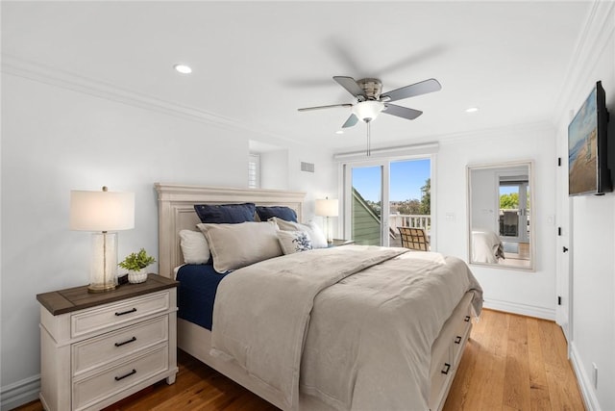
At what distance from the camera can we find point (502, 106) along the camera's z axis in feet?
9.92

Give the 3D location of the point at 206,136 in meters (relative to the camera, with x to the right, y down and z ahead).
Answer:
(-1.14, -0.78, 3.29)

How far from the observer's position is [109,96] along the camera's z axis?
2518mm

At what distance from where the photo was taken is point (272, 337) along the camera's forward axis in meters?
1.70

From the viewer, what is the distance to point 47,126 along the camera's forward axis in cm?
221

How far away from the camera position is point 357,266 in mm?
2170

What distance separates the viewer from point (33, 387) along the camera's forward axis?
6.88 feet

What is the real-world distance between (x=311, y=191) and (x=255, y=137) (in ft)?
4.62

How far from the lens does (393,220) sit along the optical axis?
514 cm

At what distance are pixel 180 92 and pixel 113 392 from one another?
2.37 meters

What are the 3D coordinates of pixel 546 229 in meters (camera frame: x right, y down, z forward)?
(2.91, 0.29, 3.58)

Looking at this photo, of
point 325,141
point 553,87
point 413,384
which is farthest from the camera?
point 325,141

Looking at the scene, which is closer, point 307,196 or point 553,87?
point 553,87

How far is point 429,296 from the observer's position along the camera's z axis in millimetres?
1752

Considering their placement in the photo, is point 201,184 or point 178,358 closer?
point 178,358

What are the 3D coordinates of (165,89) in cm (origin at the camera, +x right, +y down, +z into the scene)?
(-126, -102, 260)

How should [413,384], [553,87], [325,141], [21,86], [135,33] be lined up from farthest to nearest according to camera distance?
[325,141] → [553,87] → [21,86] → [135,33] → [413,384]

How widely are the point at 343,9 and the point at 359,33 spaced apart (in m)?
0.24

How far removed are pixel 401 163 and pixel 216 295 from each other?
3953 millimetres

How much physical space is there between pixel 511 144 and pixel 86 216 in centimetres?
457

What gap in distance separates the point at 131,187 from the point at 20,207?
748mm

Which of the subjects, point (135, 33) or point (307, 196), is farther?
point (307, 196)

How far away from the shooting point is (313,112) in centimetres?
324
